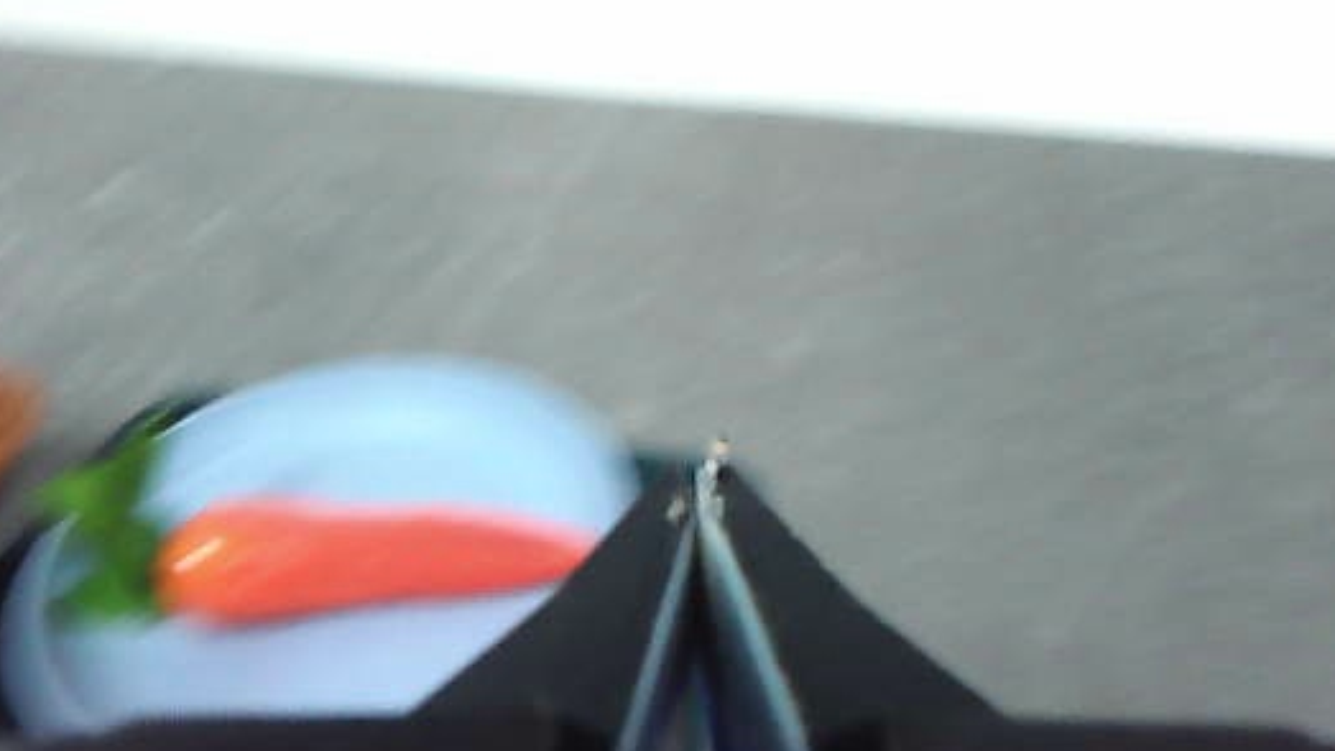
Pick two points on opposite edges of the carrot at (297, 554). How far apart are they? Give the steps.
Real size ≈ 13.2 cm
Opposite edges: (154, 570), (557, 526)
Size in the image = √((557 − 154)² + (570 − 526)²) = 405 px
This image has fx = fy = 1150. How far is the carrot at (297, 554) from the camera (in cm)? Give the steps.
Depth = focal length × real size ÷ size in the image = 1150 × 13.2 ÷ 405 = 37.5 cm
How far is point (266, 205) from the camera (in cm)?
65.9
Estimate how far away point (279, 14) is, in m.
0.817
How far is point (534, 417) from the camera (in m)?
0.453
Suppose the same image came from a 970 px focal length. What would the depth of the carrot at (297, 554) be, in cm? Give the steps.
Depth = focal length × real size ÷ size in the image = 970 × 13.2 ÷ 405 = 31.6 cm
